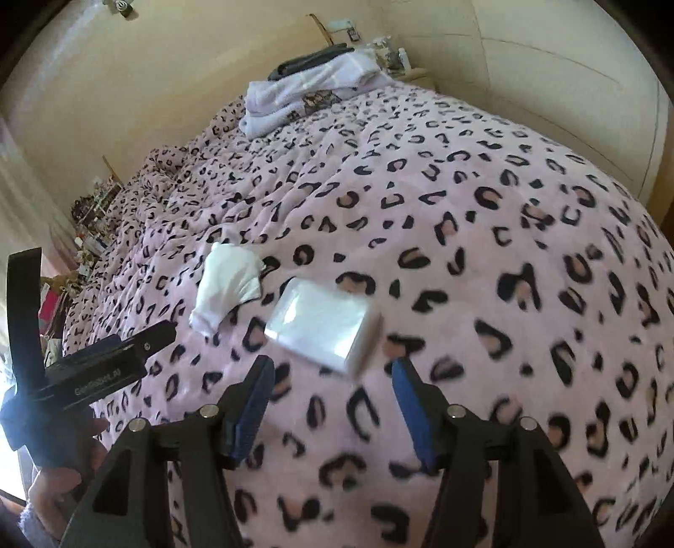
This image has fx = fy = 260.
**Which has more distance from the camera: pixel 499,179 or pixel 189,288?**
Pixel 189,288

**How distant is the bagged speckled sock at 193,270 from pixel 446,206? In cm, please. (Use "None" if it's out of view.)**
None

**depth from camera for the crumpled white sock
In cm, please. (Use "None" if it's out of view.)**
27.4 centimetres

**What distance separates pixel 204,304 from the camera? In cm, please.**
24.9 centimetres

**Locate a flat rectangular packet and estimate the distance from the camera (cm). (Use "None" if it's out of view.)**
322,327, 20.1 centimetres

